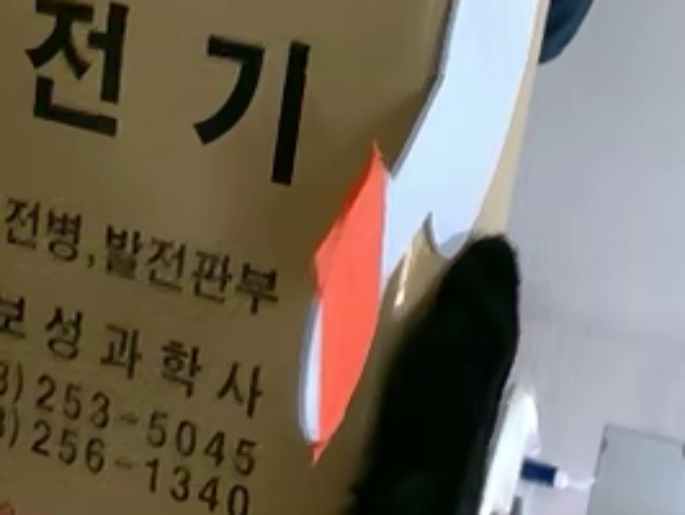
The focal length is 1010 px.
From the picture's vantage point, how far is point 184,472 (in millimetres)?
163

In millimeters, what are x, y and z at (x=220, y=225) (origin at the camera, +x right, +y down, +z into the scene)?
(-17, -5, 148)

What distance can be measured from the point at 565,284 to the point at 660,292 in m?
0.224

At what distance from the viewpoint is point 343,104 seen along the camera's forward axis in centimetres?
13.6

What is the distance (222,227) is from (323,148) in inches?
0.79

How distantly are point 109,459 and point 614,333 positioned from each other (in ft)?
7.792

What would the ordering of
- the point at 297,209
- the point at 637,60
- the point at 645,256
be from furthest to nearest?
the point at 645,256
the point at 637,60
the point at 297,209

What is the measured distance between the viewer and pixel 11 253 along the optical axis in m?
0.163

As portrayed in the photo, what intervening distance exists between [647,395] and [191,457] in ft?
8.025

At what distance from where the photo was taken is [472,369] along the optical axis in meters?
0.163

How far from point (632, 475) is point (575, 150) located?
46.51 inches

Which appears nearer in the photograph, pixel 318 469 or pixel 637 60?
pixel 318 469

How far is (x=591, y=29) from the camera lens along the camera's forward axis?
4.806 feet

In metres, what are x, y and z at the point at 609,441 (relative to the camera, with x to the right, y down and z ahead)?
(0.659, 0.451, 2.520)

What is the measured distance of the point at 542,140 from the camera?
5.869 feet

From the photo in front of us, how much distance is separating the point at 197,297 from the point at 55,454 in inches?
1.56

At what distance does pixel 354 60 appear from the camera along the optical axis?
0.133 metres

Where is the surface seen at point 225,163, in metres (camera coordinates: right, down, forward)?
(-0.016, -0.014, 0.145)

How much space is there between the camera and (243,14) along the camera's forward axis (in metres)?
0.137

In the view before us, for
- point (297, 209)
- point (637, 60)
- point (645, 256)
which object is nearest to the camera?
point (297, 209)

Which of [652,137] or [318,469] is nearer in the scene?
[318,469]

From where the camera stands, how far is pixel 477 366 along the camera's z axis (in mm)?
165
